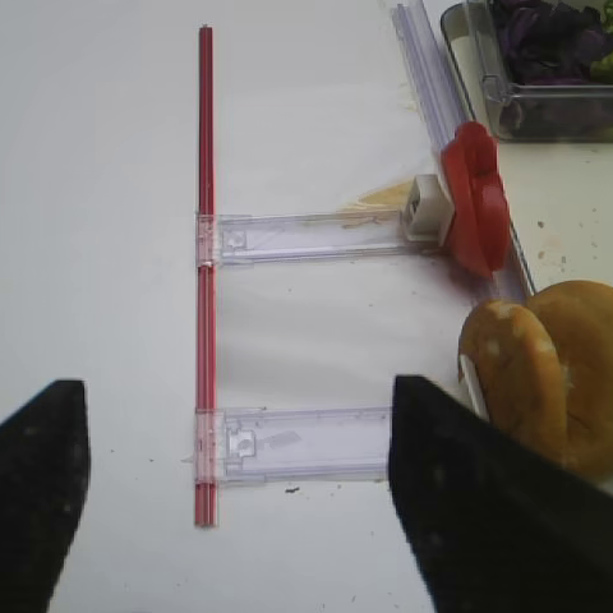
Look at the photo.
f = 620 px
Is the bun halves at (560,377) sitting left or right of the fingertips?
Right

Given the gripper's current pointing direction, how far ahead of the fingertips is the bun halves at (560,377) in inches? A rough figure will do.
Approximately 4in

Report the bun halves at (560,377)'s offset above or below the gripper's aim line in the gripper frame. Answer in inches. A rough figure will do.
Down 2in

